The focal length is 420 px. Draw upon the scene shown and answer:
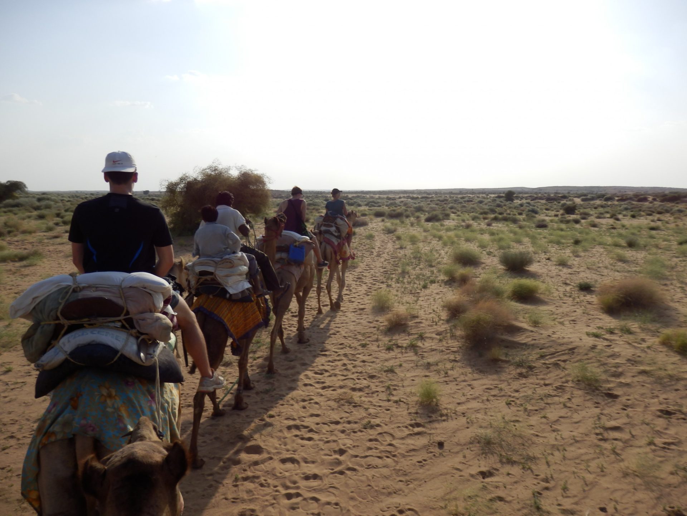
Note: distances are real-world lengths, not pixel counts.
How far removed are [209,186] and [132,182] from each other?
20803mm

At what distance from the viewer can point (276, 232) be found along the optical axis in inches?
246

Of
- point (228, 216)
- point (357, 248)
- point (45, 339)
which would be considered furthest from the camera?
point (357, 248)

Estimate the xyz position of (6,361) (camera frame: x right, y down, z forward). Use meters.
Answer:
(-5.76, 1.76, 7.23)

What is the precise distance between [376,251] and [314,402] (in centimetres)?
1363

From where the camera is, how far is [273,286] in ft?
19.5

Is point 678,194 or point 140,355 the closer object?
point 140,355

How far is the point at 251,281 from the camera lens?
542 cm

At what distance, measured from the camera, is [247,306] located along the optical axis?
5129mm

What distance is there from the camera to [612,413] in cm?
525

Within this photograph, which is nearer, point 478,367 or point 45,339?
point 45,339

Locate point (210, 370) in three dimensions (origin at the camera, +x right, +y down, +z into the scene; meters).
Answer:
(-1.08, 0.91, 3.44)

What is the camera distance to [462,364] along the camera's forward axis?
6.99 meters

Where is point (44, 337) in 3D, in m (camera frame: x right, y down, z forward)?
(-1.69, 0.45, 2.39)

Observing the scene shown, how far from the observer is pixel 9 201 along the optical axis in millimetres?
37906

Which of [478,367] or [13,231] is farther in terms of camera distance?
[13,231]

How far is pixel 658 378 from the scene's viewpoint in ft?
19.3

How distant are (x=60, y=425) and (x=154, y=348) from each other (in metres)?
0.59

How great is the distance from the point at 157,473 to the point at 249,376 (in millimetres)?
4874

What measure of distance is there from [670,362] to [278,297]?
5.99m

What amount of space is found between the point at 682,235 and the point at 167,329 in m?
25.1

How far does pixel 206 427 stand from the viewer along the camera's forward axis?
5.25m

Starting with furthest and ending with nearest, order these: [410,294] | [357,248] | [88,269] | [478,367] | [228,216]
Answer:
[357,248] > [410,294] > [478,367] > [228,216] > [88,269]
